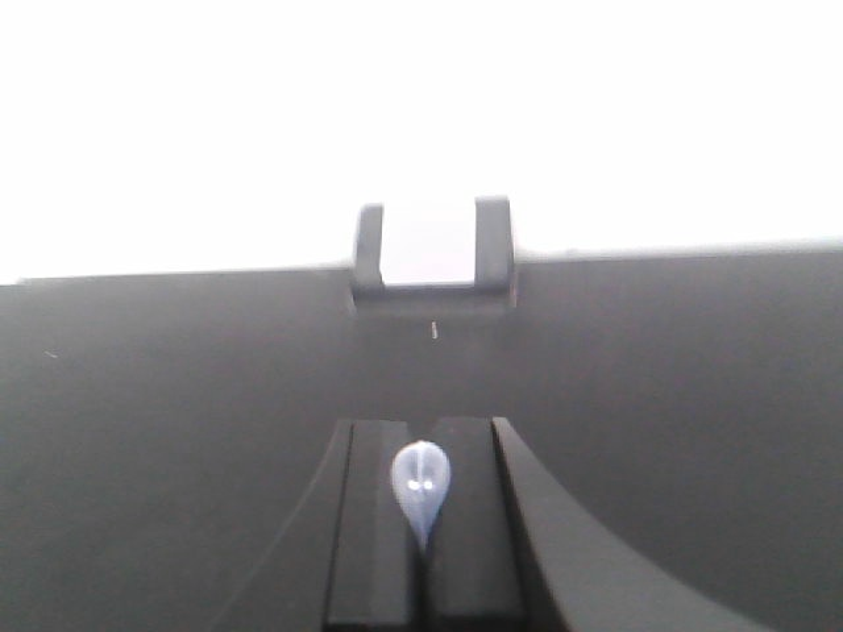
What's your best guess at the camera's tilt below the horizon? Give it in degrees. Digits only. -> 32
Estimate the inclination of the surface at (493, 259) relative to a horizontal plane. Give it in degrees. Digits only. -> 33
